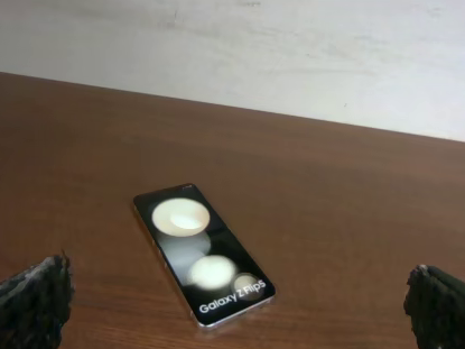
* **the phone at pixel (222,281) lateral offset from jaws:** 0.020 m to the left.
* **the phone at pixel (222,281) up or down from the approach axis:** Down.
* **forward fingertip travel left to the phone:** 0.155 m.
